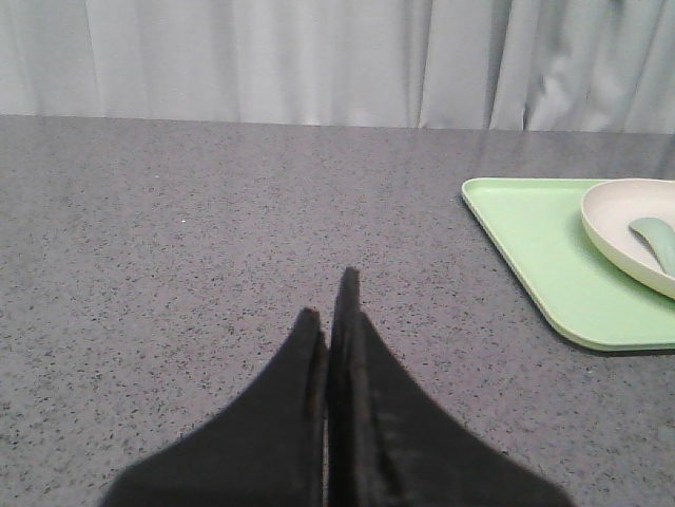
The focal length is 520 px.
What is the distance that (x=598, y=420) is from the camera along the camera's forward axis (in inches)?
12.59

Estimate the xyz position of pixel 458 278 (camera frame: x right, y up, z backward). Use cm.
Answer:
(10.1, -4.1, -43.7)

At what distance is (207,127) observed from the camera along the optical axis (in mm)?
707

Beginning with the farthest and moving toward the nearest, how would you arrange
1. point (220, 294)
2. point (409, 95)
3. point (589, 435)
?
1. point (409, 95)
2. point (220, 294)
3. point (589, 435)

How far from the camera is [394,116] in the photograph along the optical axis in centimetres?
76.0

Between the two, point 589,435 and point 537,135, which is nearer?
point 589,435

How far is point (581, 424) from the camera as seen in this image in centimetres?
31.6

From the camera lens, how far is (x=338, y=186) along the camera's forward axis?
22.74 inches

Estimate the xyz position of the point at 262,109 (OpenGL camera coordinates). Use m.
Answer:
(-0.108, 0.170, -0.731)

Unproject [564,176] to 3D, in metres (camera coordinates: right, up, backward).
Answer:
(0.281, 0.066, -0.647)

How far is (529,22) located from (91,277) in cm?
62.8

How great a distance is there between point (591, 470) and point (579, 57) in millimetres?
623

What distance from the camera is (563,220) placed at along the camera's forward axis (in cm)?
53.7

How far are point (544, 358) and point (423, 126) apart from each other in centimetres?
47.5

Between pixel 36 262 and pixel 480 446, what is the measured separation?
0.437 metres

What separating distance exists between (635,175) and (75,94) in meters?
0.733

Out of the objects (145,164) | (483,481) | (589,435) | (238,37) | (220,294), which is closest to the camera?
(483,481)

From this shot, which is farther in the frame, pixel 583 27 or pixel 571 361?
pixel 583 27

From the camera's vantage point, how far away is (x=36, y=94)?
0.682m

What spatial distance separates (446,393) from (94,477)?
20.4cm

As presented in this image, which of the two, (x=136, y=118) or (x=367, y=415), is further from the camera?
(x=136, y=118)

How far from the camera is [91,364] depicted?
331mm

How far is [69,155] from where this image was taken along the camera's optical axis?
596 mm
